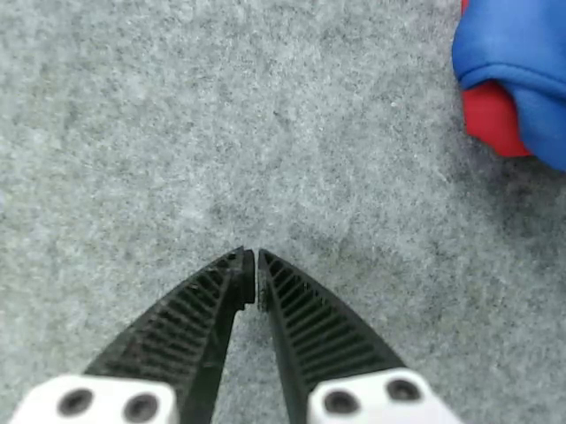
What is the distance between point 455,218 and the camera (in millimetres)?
147

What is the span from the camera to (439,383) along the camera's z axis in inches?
5.52

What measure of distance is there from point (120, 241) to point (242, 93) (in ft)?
0.220

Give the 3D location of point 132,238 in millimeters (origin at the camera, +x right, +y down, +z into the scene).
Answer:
(-50, 10, 137)

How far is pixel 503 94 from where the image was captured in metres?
0.118

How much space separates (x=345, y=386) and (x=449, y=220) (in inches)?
3.57

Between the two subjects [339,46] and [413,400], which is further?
[339,46]

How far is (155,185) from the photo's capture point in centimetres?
13.9

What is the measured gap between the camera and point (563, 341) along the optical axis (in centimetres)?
14.5

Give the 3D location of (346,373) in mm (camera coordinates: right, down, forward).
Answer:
(14, 35, 85)

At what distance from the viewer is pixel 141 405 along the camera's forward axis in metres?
0.073

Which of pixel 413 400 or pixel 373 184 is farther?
pixel 373 184

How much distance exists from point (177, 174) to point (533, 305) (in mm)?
136

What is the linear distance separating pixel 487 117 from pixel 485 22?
1.17 inches

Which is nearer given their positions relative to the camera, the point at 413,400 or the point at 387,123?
the point at 413,400

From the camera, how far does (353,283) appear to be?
141 millimetres

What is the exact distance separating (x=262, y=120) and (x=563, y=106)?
0.293ft

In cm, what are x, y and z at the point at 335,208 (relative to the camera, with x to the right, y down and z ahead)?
(2.1, 0.1, 14.3)

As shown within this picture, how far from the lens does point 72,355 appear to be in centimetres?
13.2

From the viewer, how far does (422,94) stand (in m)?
0.150

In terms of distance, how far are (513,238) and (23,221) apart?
0.172m
